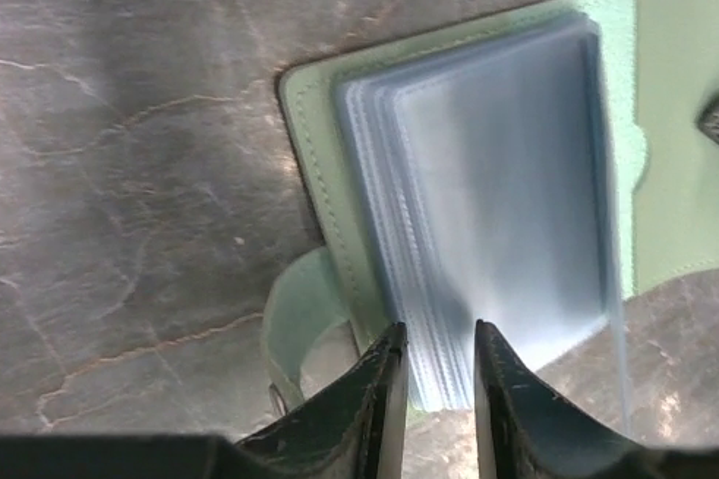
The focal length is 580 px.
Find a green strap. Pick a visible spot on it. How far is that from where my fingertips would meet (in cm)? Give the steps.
Where the fingertips would meet: at (438, 341), depth ≈ 14.9 cm
Green strap: at (306, 306), depth ≈ 14.2 cm
Forward = object depth - fingertip depth = 14.2 - 14.9 = -0.7 cm
Right of the fingertips ≈ -3.3 cm
Down from the fingertips ≈ -0.9 cm
Distance = sqrt(forward^2 + right^2 + down^2) = sqrt((-0.7)^2 + (-3.3)^2 + (-0.9)^2) = 3.5 cm
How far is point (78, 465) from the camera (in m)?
0.033
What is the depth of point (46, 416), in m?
0.120
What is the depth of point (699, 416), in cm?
27.0
